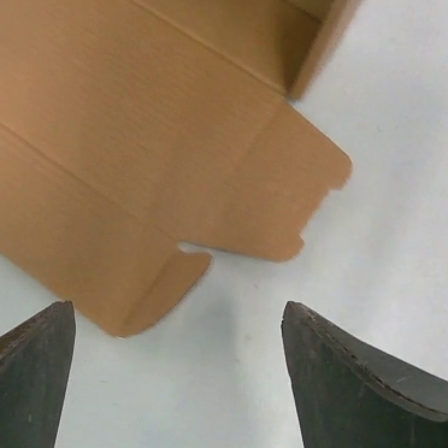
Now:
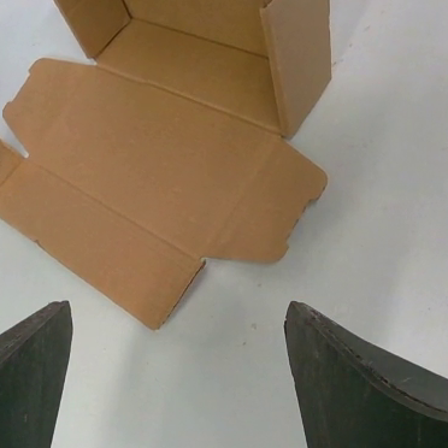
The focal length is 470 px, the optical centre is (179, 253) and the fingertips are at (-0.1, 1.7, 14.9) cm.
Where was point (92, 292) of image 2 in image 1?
[16, 274]
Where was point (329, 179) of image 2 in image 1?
[354, 165]
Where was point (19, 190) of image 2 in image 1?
out of view
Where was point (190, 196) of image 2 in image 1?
[165, 156]
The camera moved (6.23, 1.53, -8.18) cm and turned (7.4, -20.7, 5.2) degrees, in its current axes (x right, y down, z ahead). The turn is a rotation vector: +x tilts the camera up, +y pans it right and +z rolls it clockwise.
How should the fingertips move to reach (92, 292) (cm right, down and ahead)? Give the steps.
In image 1: (16, 274)
Lens distortion: small
Without the rotation = (16, 274) rotated by (-7.4, 20.7, -5.2) degrees = (196, 340)
Shift in x = 196 - 92 = 104 px
Pixels from centre = 196 - 179 = 17 px
Depth = (focal length * move right - pixels from centre * move ahead) / shift = (470 * 6.23 - 17 * (-8.18)) / 104 = (2928.1 - (-139.06)) / 104 = 3067.16 / 104 = 29.5 cm
Right of the camera = (x - centre x) * depth / focal length = (92 - 179) * 29.5 / 470 = -5.5 cm
Down from the camera = (y - centre y) * depth / focal length = (292 - 253) * 29.5 / 470 = 2.4 cm
From the fingertips = (right, down, depth) - fingertips = (-5.5, 2.4, 29.5) - (-0.1, 1.7, 14.9) = (-5.4, 0.7, 14.6) cm
Between the fingers? no
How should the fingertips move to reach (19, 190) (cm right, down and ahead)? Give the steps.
In image 1: out of view, so can't triangulate
Depth by eye ≈ 34.6 cm
Right of the camera = (x - centre x) * depth / focal length = (19 - 179) * 34.6 / 470 = -11.8 cm
Down from the camera = (y - centre y) * depth / focal length = (190 - 253) * 34.6 / 470 = -4.6 cm
From the fingertips = (right, down, depth) - fingertips = (-11.8, -4.6, 34.6) - (-0.1, 1.7, 14.9) = (-11.7, -6.3, 19.7) cm
Between the fingers? no
